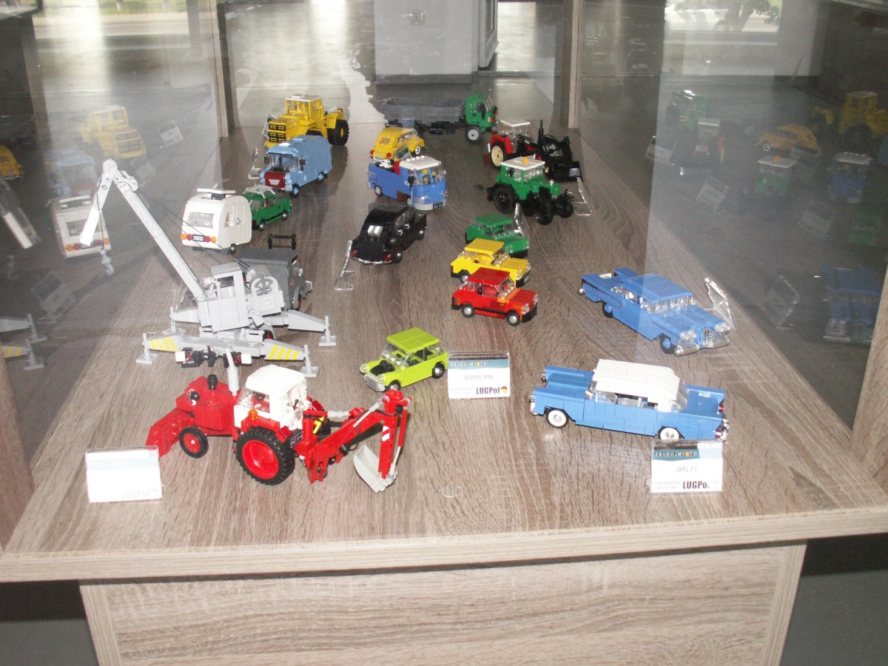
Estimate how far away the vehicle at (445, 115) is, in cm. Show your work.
Endpoints: (384, 117), (496, 117)
Physical span ~ 19.1 cm
Apparent span = 496 - 384 = 112 px
Focal length ~ 900 px
Distance from the camera = focal length * physical span / apparent span = 900 * 19.1 / 112 = 153.5 cm
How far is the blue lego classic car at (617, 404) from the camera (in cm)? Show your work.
Endpoints: (530, 395), (726, 416)
Physical span ~ 15.8 cm
Apparent span = sqrt((726 - 530)**2 + (416 - 395)**2) = 197 px
Distance from the camera = focal length * physical span / apparent span = 900 * 15.8 / 197 = 72.2 cm
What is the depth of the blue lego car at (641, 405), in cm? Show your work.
Endpoints: (530, 396), (726, 417)
Physical span ~ 15.8 cm
Apparent span = sqrt((726 - 530)**2 + (417 - 396)**2) = 197 px
Distance from the camera = focal length * physical span / apparent span = 900 * 15.8 / 197 = 72.2 cm
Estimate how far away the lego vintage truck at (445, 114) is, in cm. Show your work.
Endpoints: (386, 123), (496, 116)
Physical span ~ 18.7 cm
Apparent span = sqrt((496 - 386)**2 + (123 - 116)**2) = 110 px
Distance from the camera = focal length * physical span / apparent span = 900 * 18.7 / 110 = 153.0 cm
